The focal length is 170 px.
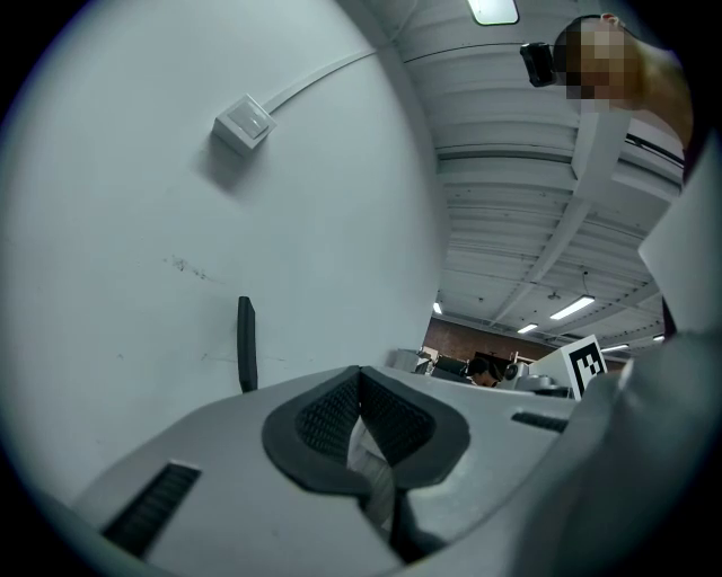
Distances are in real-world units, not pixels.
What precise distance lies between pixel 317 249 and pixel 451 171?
4.756 ft

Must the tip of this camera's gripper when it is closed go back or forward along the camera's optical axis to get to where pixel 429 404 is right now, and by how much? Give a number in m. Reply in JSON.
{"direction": "back", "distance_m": 0.045}

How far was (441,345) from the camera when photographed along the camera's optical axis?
590.1 cm

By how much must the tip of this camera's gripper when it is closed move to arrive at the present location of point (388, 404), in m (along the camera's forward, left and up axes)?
(-0.031, -0.007, -0.009)

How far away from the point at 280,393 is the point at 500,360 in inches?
272.07

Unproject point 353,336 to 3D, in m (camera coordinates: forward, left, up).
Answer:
(0.653, 0.029, -0.198)

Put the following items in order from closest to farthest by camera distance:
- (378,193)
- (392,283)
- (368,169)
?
(368,169) → (378,193) → (392,283)

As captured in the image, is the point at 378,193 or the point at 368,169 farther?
the point at 378,193

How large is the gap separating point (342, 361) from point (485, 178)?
1.647m

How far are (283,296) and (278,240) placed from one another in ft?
0.435

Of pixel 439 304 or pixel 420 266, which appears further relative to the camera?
pixel 439 304

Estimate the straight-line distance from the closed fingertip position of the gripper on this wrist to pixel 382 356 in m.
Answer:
0.893

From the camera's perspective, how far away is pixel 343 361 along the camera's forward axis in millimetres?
627

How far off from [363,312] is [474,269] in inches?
120.62

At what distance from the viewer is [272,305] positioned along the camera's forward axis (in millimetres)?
365

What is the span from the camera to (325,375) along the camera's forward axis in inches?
3.65

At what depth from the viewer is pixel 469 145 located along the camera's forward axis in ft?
3.338

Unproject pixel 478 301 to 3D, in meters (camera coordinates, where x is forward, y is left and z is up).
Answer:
(4.067, -3.190, -0.413)

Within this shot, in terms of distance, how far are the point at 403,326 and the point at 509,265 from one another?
98.38 inches

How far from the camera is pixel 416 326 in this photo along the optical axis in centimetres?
139.6

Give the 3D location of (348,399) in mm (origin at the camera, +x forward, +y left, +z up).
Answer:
(91, 8, -68)

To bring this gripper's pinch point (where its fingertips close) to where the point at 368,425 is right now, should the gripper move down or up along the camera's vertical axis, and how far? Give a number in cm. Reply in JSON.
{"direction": "down", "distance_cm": 3.9}

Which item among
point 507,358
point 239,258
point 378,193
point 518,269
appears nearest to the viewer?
point 239,258

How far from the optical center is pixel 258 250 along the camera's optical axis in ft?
1.050

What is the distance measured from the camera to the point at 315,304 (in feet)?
1.546

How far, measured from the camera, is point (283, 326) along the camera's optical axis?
15.69 inches
